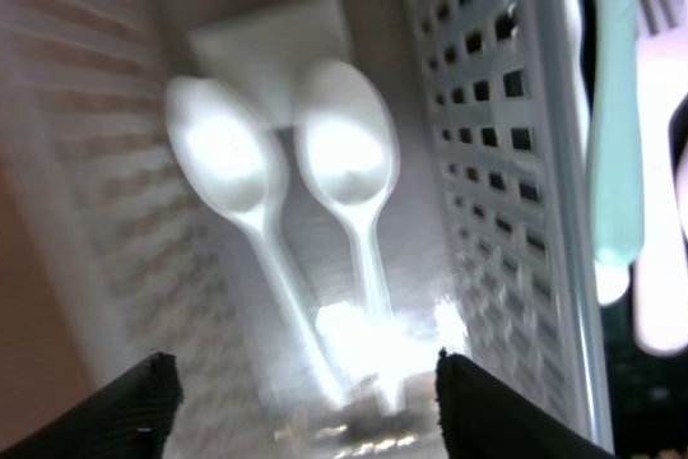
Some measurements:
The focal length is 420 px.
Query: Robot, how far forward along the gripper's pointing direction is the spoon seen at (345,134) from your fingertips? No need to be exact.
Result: Still 10 cm.
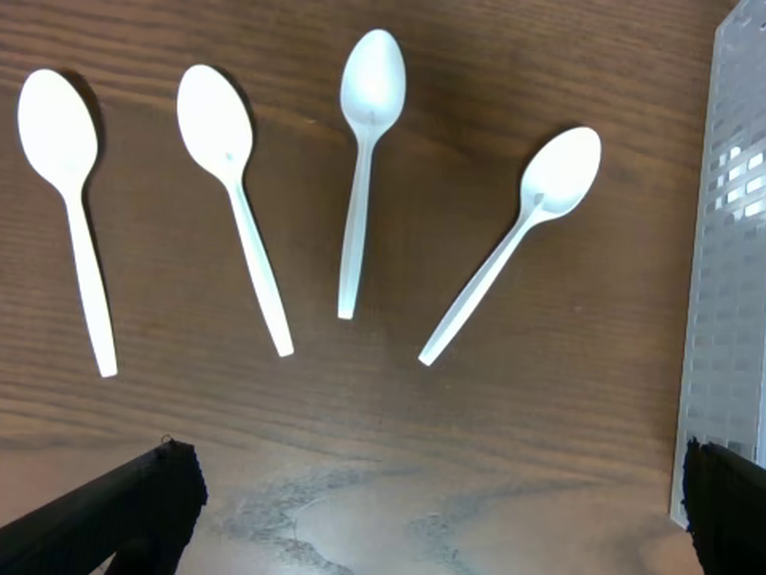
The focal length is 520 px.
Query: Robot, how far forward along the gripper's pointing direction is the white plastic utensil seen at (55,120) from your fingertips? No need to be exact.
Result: Still 22 cm.
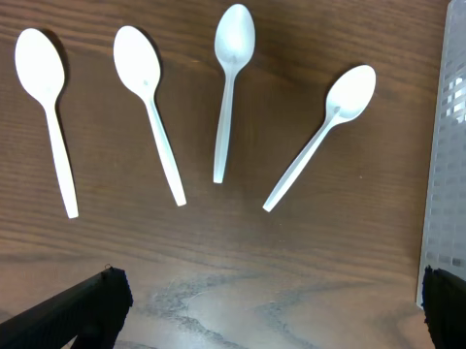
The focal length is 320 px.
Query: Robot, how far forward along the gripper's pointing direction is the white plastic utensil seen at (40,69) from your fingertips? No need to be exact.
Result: Still 22 cm.
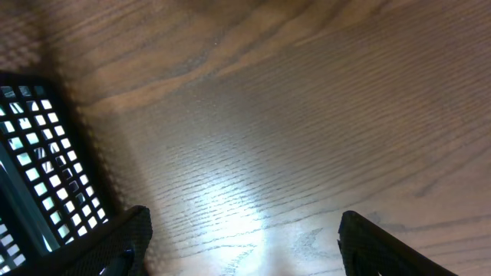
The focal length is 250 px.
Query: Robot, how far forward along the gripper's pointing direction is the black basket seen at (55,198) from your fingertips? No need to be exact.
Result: Still 8 cm.
